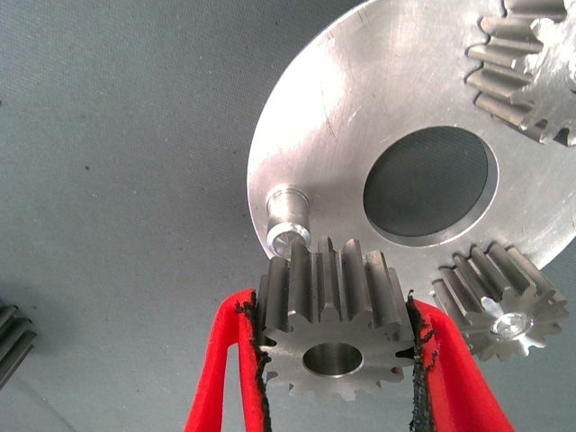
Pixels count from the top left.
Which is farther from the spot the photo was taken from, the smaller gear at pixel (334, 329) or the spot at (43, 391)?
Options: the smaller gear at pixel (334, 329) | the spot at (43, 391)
the spot at (43, 391)
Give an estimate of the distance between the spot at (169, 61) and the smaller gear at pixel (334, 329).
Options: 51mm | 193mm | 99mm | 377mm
99mm
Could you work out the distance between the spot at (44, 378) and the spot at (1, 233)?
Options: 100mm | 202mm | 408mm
100mm
